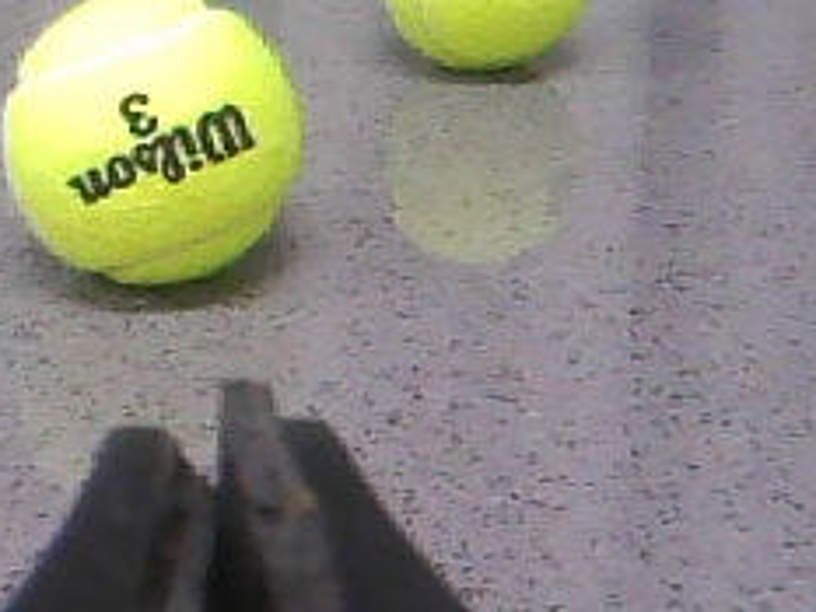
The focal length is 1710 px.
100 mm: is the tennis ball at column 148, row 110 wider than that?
No

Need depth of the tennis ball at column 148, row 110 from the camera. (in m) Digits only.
0.366

